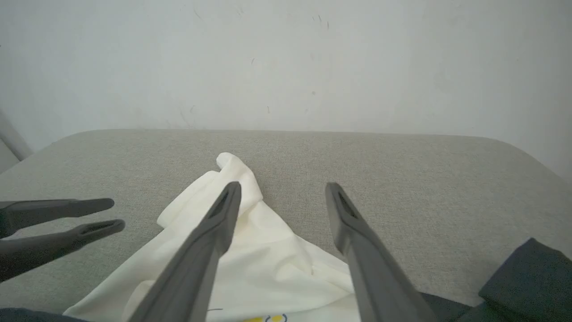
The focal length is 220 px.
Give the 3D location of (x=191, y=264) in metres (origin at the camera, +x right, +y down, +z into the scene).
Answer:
(-0.028, 0.032, 0.067)

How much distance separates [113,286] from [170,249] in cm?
6.8

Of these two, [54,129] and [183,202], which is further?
[54,129]

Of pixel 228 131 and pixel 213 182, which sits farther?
pixel 228 131

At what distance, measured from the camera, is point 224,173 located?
26.7 centimetres

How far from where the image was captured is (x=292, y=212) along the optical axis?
275mm

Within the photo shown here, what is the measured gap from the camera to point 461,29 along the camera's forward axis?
17.80 inches

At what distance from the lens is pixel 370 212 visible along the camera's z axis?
10.76 inches

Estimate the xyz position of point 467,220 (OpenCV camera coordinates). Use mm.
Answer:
(223, 73, 262)

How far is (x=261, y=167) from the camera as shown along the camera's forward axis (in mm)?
354

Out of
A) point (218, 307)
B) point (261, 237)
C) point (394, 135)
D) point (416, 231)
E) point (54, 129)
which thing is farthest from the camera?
point (54, 129)

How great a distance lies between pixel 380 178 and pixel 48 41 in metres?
0.899

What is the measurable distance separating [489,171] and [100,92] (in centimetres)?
95.7

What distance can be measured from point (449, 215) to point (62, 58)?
3.158 feet

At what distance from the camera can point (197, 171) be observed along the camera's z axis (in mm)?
345

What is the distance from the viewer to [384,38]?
483 millimetres

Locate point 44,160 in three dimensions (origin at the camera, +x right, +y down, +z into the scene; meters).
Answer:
(-0.483, 0.000, 0.423)

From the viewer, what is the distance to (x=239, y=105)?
2.032 ft

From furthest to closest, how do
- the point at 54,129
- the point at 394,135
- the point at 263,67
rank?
1. the point at 54,129
2. the point at 263,67
3. the point at 394,135

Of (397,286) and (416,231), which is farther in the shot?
(416,231)

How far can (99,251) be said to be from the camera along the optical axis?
0.785 feet

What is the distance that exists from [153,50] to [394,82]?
614 mm

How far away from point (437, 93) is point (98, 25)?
34.10 inches
